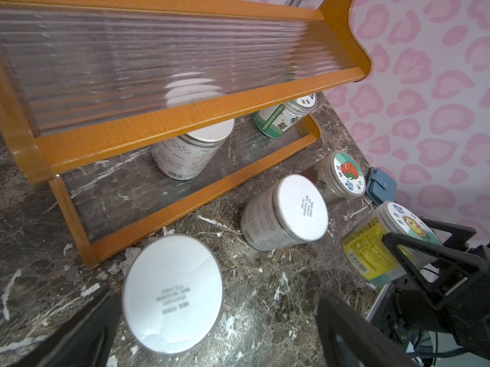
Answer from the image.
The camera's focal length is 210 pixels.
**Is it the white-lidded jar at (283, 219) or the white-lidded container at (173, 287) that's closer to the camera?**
The white-lidded container is closer.

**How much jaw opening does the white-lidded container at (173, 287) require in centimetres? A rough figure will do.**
The white-lidded container at (173, 287): about 8 cm.

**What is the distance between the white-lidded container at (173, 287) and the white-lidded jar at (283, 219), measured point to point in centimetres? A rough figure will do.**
They're about 15 cm apart.

